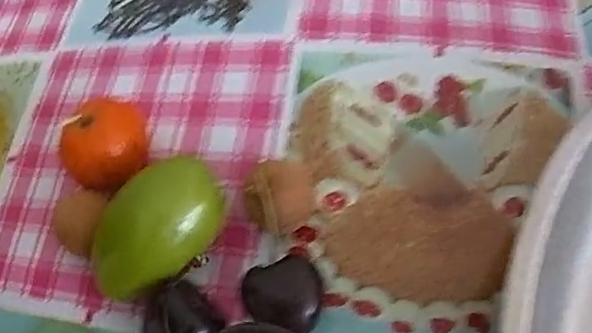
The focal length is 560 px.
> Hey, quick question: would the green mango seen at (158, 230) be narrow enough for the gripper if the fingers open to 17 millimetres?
No.
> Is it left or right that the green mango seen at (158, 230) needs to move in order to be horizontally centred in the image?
right
